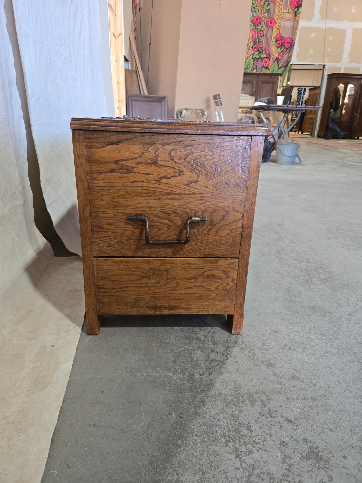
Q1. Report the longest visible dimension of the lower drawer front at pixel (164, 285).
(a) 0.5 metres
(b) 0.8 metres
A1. a

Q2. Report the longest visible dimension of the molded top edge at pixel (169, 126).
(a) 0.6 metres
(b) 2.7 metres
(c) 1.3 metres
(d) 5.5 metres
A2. a

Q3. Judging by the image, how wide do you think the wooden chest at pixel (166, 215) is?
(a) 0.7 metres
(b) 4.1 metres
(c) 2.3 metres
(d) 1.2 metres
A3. a

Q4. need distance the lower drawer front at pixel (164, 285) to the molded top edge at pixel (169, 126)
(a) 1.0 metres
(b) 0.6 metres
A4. b

